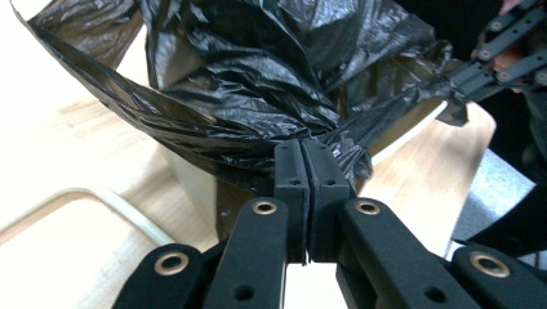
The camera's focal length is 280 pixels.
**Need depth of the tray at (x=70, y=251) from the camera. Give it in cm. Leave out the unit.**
19.6

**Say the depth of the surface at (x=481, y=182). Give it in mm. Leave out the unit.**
1348

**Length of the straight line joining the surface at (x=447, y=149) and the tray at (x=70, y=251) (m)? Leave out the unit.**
0.445

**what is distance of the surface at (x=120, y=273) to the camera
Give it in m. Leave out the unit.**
0.199

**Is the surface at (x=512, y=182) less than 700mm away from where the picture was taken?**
No

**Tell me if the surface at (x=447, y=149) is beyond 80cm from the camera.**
No

